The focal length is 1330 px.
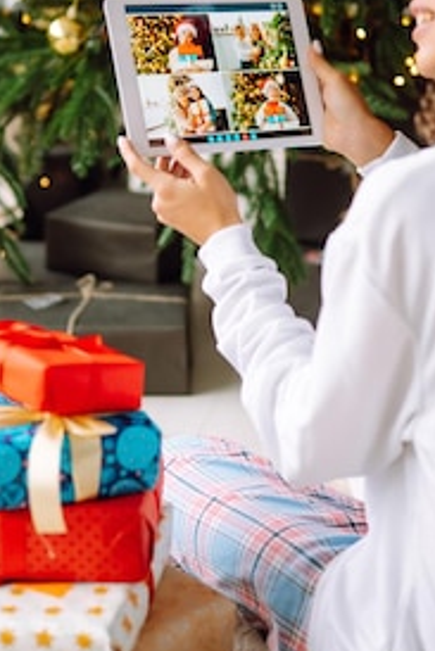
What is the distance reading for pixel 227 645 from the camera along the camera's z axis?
1269mm

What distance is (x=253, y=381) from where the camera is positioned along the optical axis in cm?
108

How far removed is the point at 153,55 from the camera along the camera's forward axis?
136cm

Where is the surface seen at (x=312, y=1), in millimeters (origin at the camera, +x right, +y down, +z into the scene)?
(150, -509, 2054)

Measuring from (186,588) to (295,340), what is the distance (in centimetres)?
29

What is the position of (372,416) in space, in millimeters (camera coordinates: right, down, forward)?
(115, 67, 1008)

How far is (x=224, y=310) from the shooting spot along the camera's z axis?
1144 mm

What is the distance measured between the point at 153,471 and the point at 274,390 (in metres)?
0.15

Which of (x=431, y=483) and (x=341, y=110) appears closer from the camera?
(x=431, y=483)

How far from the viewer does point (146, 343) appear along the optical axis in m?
2.11

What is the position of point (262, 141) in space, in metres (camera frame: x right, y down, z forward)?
(0.05, -0.19, 1.39)

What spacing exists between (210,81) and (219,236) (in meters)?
0.26

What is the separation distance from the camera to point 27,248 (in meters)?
2.53

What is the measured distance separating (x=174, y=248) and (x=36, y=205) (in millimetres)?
406

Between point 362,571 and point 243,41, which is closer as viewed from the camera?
point 362,571

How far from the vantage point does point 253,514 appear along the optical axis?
4.43ft

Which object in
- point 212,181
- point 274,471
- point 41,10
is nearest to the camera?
point 212,181

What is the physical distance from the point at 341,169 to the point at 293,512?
117 centimetres

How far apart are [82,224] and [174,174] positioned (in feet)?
3.39

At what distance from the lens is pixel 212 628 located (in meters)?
1.24

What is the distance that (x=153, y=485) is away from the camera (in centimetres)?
116

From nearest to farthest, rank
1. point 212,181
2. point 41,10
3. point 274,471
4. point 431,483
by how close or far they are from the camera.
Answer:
1. point 431,483
2. point 212,181
3. point 274,471
4. point 41,10
